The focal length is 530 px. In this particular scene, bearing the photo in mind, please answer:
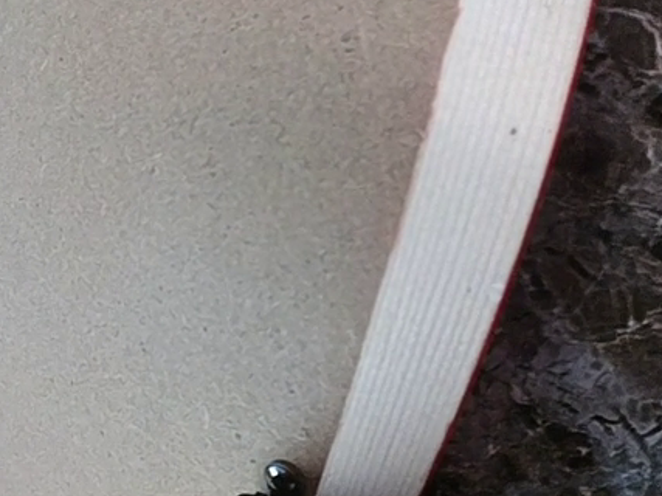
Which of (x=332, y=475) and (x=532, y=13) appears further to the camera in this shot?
(x=332, y=475)

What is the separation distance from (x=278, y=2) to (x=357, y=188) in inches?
1.46

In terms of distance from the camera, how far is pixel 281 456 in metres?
0.11

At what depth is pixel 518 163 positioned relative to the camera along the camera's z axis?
0.220ft

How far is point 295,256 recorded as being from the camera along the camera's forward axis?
3.79 inches

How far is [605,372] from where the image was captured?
0.08 meters

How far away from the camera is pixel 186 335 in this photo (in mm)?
111

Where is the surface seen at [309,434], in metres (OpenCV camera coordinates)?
(-0.004, 0.037, 0.101)

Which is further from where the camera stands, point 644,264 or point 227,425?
point 227,425

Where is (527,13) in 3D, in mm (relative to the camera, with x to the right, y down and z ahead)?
(26, -32, 64)

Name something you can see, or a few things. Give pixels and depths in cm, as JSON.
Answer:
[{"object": "small dark fastener", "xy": [278, 475], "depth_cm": 10.5}]

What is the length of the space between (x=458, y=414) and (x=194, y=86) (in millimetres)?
77

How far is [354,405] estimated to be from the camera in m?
0.08

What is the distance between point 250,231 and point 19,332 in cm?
9.4

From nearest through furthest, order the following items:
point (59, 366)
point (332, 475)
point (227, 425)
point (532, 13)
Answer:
1. point (532, 13)
2. point (332, 475)
3. point (227, 425)
4. point (59, 366)

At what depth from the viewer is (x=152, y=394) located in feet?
0.39

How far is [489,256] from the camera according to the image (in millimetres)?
71

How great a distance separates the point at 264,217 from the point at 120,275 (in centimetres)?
4.2
